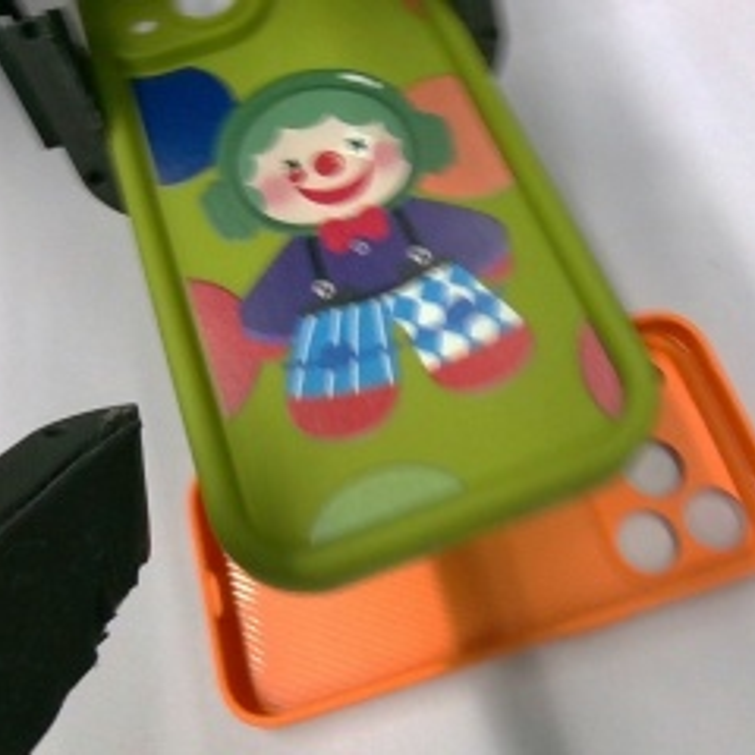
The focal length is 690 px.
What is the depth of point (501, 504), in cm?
9.9
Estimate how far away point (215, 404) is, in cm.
10.6
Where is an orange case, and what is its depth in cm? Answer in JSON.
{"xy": [630, 548], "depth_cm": 18.2}
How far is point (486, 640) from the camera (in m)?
0.175
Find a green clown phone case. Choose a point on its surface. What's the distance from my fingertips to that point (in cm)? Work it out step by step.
Where the fingertips would meet: at (459, 429), depth ≈ 11.2 cm
Green clown phone case: at (413, 369), depth ≈ 10.6 cm
Forward = object depth − fingertip depth = 10.6 − 11.2 = -0.6 cm
Right of the fingertips ≈ -0.8 cm
Down from the fingertips ≈ -1.0 cm
Distance = √(forward² + right² + down²) = √((-0.6)² + (-0.8)² + (-1.0)²) = 1.4 cm
